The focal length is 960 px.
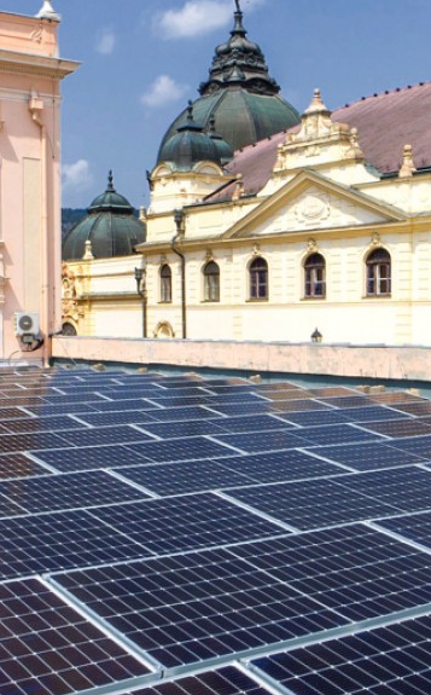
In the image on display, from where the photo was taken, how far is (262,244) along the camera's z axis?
2162 inches

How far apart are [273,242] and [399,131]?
9086 millimetres

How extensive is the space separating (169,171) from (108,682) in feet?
192

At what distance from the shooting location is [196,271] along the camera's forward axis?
59710 millimetres

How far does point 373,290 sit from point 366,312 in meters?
1.18

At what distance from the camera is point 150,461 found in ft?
35.5

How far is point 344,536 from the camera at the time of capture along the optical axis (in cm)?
783

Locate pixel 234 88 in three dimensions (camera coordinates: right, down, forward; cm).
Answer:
(152, -2032, 7593)

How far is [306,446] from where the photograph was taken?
39.1 ft

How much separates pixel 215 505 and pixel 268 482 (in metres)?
1.14

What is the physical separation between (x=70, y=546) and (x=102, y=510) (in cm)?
119

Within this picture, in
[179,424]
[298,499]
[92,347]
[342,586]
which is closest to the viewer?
[342,586]

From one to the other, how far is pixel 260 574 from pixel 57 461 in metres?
4.51

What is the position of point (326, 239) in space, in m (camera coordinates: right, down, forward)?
(5.88, -5.68, 51.02)

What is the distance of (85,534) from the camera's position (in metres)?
7.71

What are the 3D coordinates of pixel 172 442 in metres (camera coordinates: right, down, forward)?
(-0.54, 1.19, 12.07)

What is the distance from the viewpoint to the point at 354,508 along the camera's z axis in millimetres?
8770

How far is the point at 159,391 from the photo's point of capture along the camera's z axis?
1769 centimetres

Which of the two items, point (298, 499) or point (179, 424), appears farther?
point (179, 424)

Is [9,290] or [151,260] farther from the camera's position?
[151,260]

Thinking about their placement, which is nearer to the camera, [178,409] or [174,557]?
[174,557]

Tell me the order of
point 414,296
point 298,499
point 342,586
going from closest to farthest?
point 342,586 < point 298,499 < point 414,296

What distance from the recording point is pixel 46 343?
3036cm
